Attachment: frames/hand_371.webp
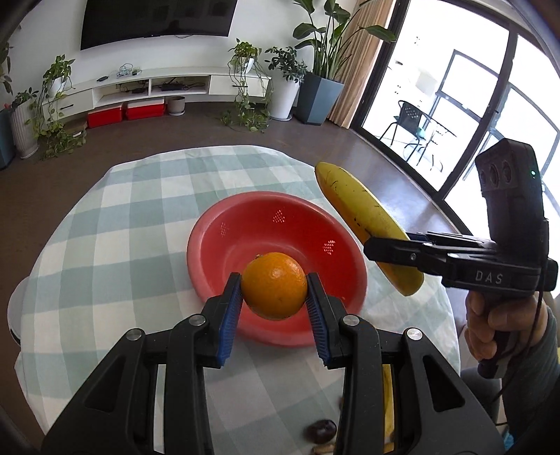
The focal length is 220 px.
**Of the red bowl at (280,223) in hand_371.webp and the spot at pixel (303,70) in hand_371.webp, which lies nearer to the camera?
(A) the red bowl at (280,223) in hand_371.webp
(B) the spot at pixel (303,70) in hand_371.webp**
(A)

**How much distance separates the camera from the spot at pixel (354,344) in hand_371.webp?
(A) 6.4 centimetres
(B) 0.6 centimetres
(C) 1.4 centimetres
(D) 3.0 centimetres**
(A)

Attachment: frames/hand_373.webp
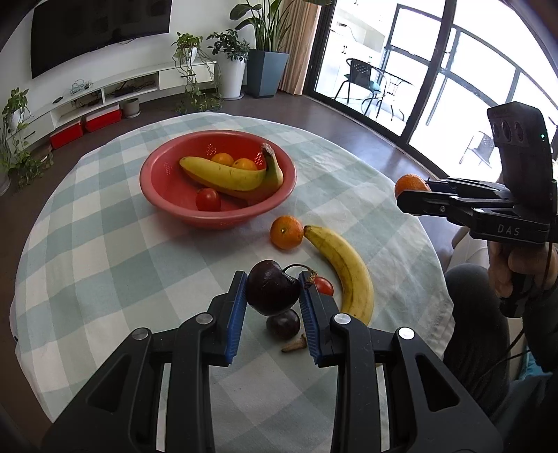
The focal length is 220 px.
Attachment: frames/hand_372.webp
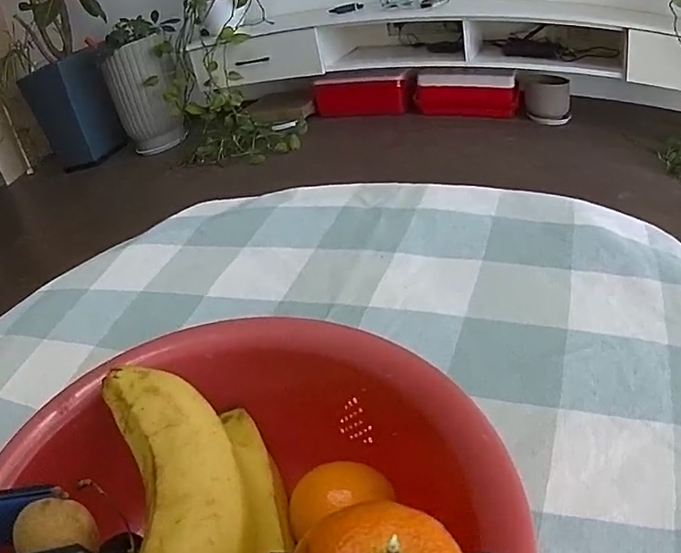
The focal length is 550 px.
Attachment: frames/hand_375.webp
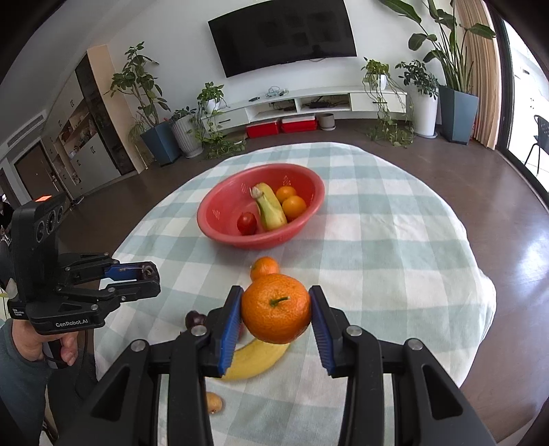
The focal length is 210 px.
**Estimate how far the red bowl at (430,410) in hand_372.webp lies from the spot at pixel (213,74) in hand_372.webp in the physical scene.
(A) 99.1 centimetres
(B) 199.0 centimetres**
(B)

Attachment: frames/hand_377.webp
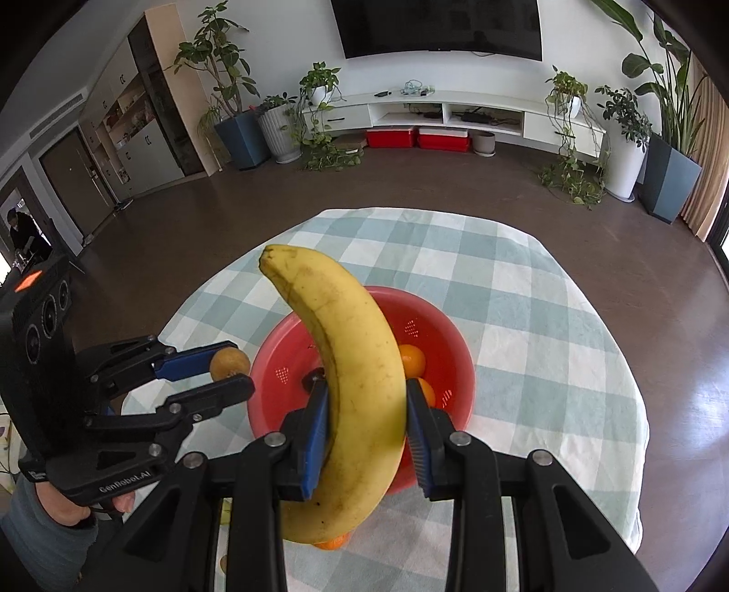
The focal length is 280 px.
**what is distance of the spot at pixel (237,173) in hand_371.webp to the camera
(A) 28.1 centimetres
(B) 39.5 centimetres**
(B)

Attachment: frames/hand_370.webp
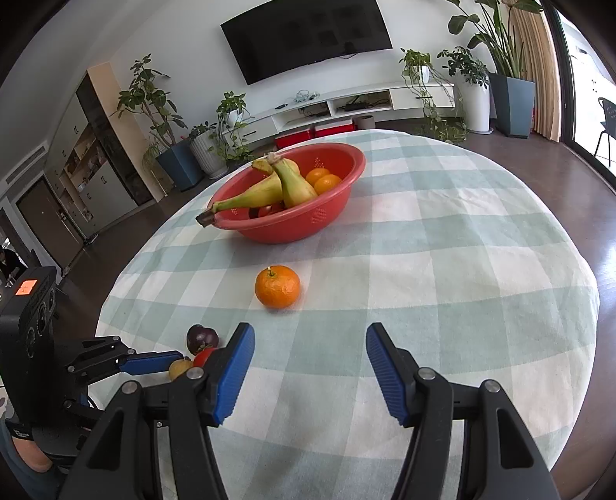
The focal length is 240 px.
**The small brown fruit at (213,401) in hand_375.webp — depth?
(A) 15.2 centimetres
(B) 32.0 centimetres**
(A)

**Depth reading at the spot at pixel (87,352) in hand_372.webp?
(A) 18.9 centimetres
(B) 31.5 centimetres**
(B)

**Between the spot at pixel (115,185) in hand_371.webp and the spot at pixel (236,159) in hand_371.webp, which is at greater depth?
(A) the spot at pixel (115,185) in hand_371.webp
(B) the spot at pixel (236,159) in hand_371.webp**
(B)

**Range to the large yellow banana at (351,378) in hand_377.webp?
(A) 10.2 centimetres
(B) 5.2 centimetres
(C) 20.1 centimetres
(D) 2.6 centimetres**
(A)

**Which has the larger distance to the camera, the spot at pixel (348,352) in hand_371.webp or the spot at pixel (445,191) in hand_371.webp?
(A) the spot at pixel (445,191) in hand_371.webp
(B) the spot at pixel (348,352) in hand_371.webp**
(A)

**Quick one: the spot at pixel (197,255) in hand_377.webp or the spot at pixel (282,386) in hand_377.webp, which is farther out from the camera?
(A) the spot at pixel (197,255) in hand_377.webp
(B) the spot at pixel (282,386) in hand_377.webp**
(A)

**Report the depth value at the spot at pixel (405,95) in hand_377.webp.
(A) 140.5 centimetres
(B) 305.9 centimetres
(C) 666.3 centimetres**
(A)

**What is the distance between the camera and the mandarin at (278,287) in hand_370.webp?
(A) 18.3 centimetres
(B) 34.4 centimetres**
(A)

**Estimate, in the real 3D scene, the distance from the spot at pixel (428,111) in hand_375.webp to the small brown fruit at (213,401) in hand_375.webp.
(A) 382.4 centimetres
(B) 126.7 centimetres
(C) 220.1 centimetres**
(C)

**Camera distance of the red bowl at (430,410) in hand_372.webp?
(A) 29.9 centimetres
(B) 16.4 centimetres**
(B)

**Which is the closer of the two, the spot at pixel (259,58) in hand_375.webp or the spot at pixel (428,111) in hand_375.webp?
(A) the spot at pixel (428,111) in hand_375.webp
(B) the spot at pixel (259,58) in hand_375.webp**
(A)

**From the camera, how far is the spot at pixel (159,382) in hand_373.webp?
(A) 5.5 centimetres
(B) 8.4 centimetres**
(A)

